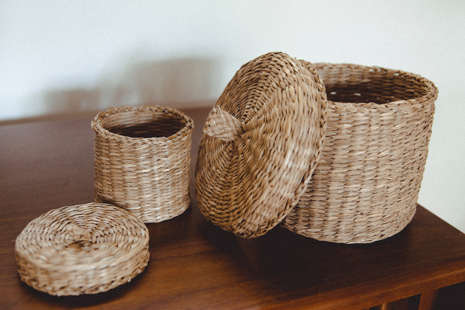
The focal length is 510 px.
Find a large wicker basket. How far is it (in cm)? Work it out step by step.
Position in the image: (367, 155)
Edges: (340, 241), (393, 71)
Apparent size = √((393 - 340)² + (241 - 71)²) = 178 px
Actual size ≈ 18.0 cm
Depth = focal length × actual size / apparent size = 510 × 18.0 / 178 = 51.6 cm
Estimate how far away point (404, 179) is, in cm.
52.7
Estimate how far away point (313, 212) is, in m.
0.523
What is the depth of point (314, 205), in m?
0.519
